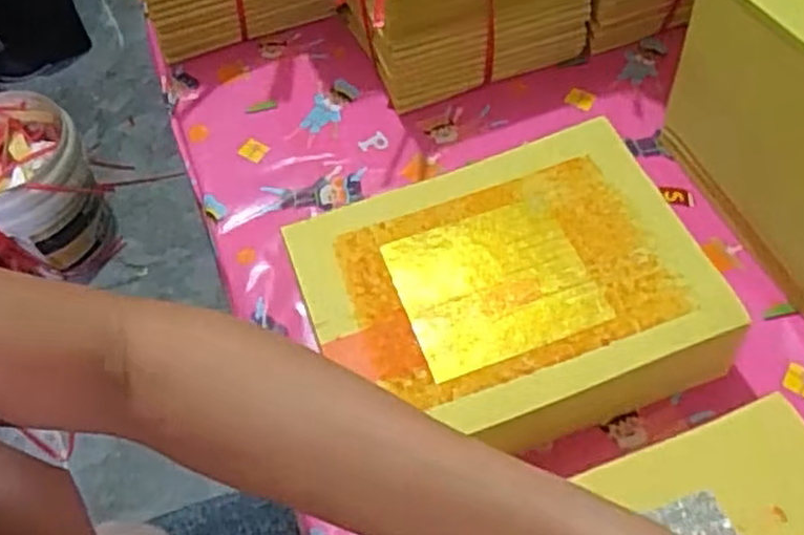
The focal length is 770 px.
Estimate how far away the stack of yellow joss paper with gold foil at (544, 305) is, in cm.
46.8
